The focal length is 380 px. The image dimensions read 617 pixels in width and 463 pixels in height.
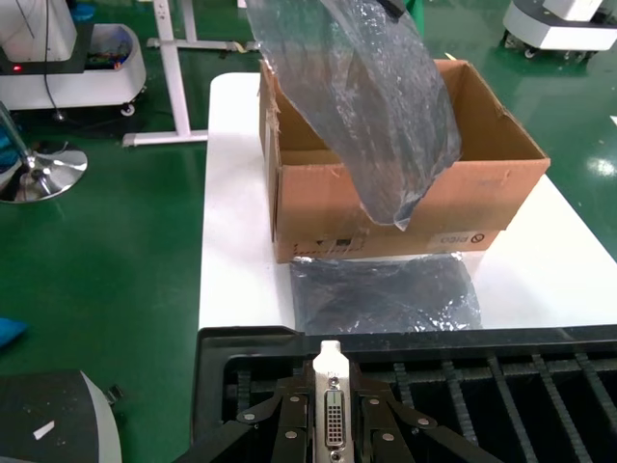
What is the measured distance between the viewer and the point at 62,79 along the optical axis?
156.3 centimetres

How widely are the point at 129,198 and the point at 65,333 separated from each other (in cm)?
57.9

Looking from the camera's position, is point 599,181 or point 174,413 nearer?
point 174,413

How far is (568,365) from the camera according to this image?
309 millimetres

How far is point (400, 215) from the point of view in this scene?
0.629 ft

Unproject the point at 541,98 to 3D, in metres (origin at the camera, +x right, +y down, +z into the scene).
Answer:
(1.514, -0.885, 2.448)

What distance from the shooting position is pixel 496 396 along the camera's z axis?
11.37 inches

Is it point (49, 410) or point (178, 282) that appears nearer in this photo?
point (49, 410)

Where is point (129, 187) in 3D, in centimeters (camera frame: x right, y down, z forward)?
(-73.9, -18.9, 153.5)

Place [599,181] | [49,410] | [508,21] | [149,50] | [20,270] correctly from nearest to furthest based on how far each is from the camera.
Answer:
[49,410] → [20,270] → [599,181] → [149,50] → [508,21]

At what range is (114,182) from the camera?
60.78 inches

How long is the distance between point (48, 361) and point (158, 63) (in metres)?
1.777

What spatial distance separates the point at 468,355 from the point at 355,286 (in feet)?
0.640

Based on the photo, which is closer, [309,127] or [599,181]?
[309,127]

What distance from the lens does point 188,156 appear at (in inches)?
66.48

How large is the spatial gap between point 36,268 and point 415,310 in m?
1.321

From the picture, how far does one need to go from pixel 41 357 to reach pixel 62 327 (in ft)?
0.314

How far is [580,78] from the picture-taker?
2717 mm

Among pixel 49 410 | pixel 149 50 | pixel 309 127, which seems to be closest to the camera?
pixel 309 127

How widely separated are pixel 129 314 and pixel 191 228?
39.3 centimetres

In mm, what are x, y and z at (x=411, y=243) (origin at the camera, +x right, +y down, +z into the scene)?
(135, 13, 507)

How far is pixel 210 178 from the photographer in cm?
60.0

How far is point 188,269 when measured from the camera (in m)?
1.310
